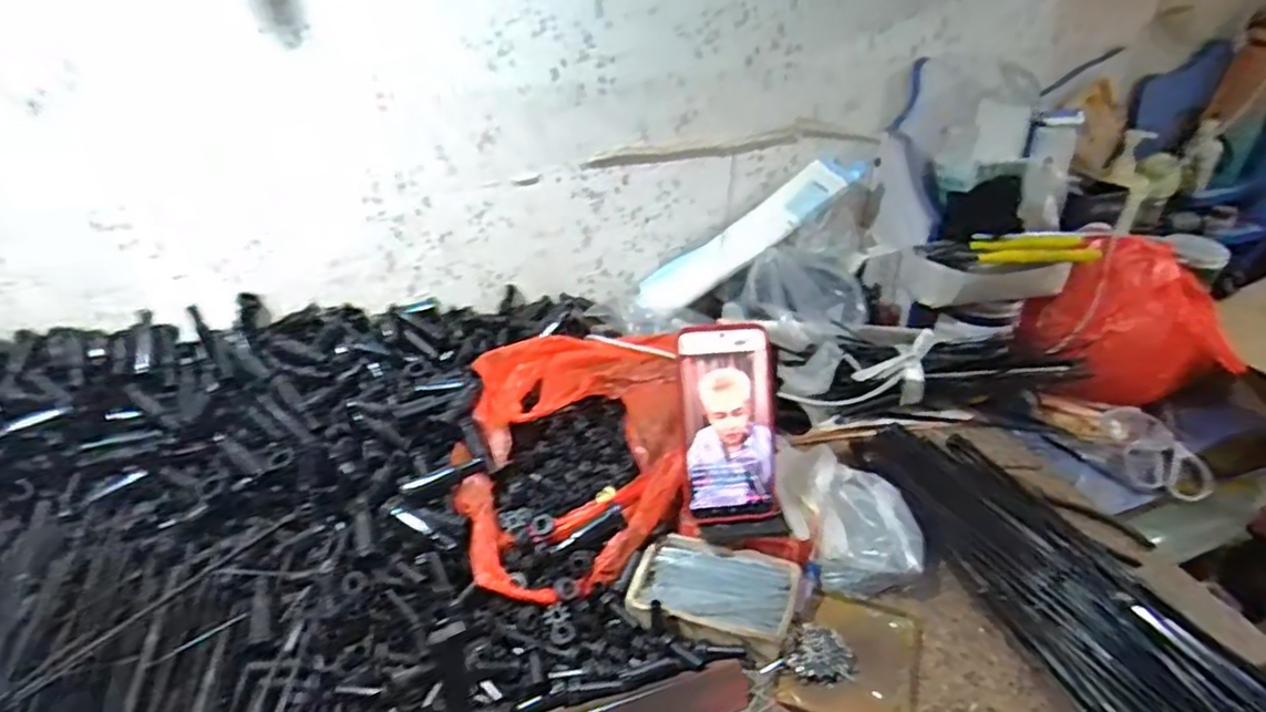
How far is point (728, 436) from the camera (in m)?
0.590
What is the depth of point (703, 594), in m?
0.570
